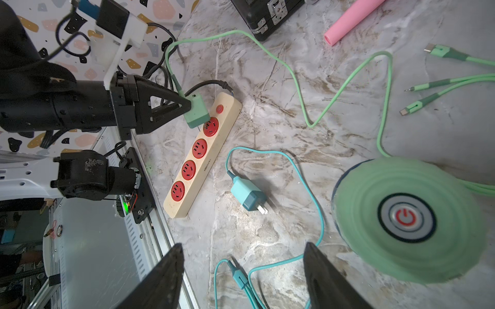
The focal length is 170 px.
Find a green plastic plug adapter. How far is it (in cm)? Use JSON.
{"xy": [197, 112], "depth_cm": 29.7}
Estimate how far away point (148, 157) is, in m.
0.458
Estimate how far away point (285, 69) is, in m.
0.305
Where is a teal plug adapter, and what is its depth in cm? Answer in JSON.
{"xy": [248, 196], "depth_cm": 24.8}
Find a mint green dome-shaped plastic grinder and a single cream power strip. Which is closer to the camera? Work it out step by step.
Mint green dome-shaped plastic grinder: at (410, 222), depth ≈ 11.1 cm
Single cream power strip: at (173, 209), depth ≈ 33.7 cm
Comparison: 11.1 < 33.7
Closer: mint green dome-shaped plastic grinder
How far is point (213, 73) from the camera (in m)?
0.395
